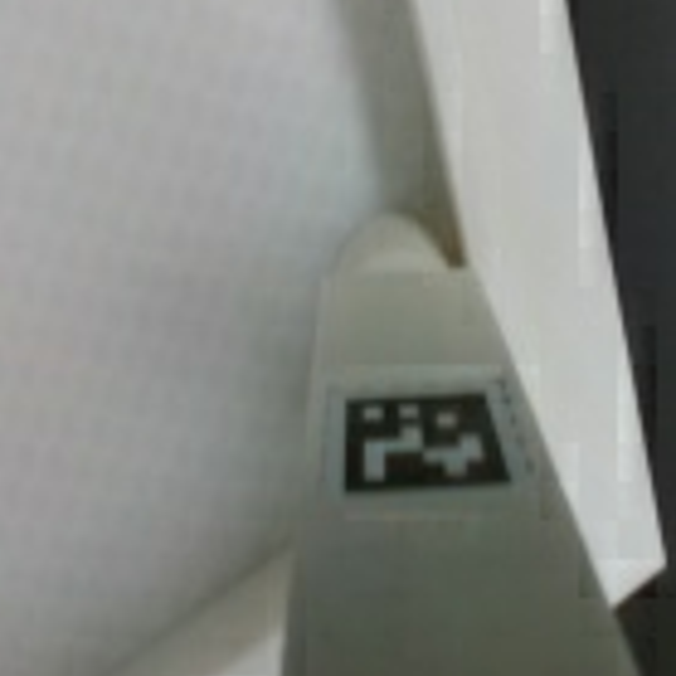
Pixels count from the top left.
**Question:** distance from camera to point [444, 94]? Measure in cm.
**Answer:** Approximately 15.2 centimeters.

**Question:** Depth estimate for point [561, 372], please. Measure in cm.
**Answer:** Approximately 16.0 centimeters.

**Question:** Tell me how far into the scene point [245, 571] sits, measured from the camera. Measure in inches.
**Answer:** Approximately 7.6 inches.

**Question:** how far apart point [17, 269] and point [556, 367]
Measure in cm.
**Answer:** Approximately 12.2 centimeters.

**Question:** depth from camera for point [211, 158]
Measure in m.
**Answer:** Approximately 0.179 meters.

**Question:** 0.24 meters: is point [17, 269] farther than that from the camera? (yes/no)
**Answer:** No.

